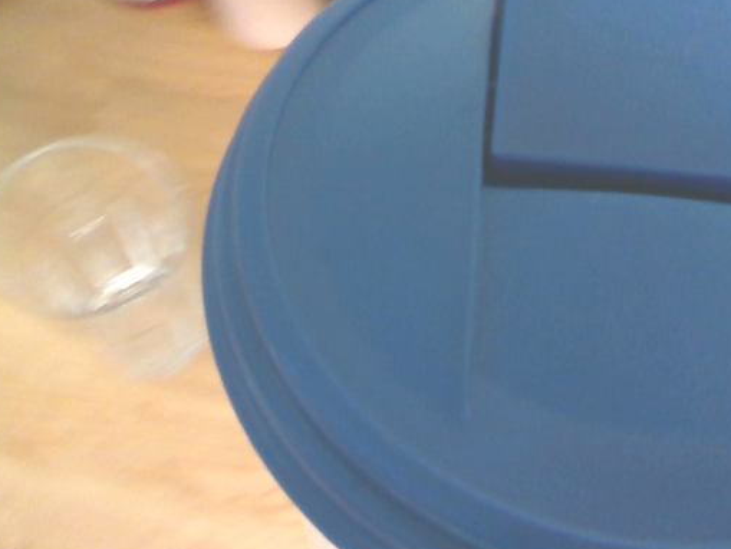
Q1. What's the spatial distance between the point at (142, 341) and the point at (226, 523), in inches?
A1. 4.4

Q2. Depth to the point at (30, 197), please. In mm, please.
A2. 495

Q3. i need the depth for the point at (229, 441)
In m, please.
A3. 0.473

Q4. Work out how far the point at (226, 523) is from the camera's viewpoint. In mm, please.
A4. 458

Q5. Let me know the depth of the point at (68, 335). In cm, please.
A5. 49.5

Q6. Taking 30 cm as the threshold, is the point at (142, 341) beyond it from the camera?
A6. yes

